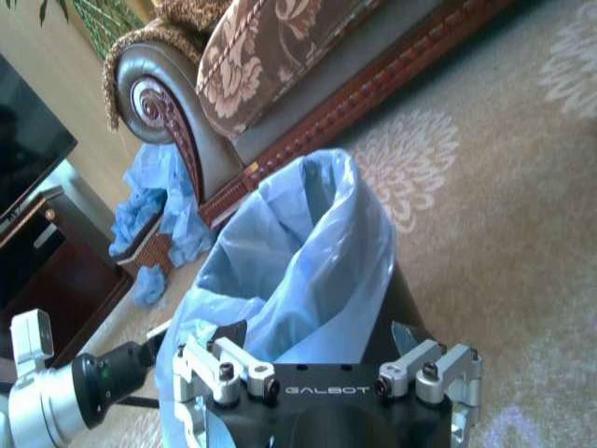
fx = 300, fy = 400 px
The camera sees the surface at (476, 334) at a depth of 0.4 m.
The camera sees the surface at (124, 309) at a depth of 1.8 m.
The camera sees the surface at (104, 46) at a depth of 1.8 m.
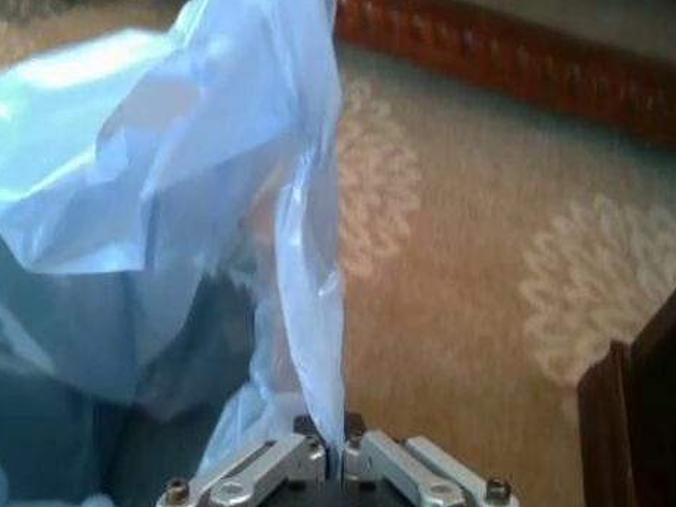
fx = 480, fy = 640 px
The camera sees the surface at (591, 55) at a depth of 0.7 m.
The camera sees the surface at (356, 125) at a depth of 0.8 m.
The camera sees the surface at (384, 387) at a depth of 0.6 m.
